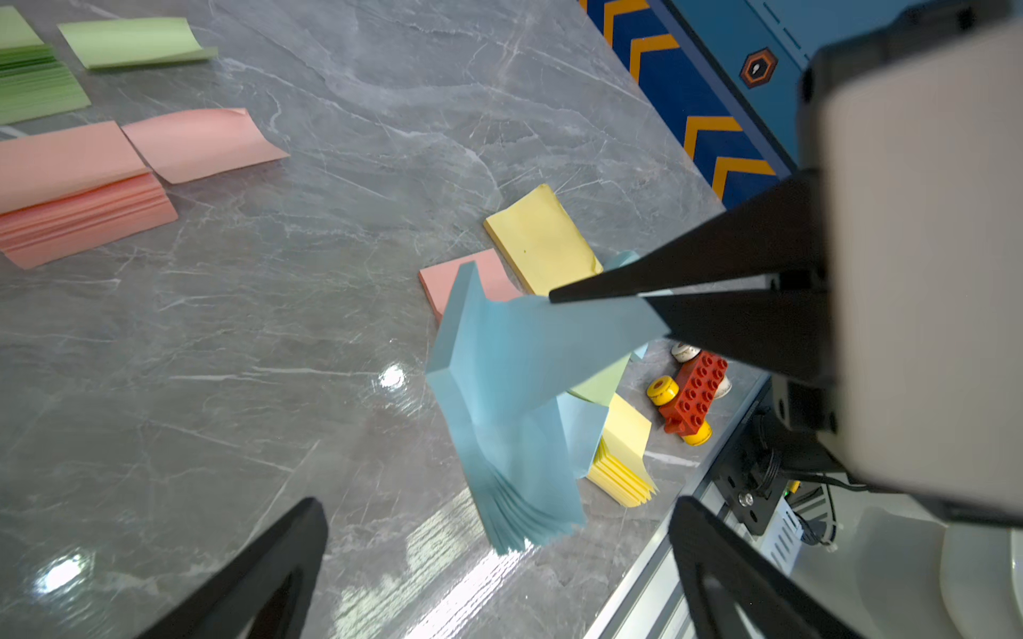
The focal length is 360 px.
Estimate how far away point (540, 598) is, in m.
0.251
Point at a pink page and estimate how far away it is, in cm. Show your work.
Location: (200, 142)
Endpoints: (198, 110), (213, 173)
Size in pixels = √((213 - 198)² + (173 - 110)²) = 65 px
Physical size ≈ 4.8 cm
Distance = focal length × physical size / size in pixels = 360 × 4.8 / 65 = 26.6 cm
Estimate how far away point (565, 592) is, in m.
0.259
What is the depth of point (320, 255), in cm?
27.3
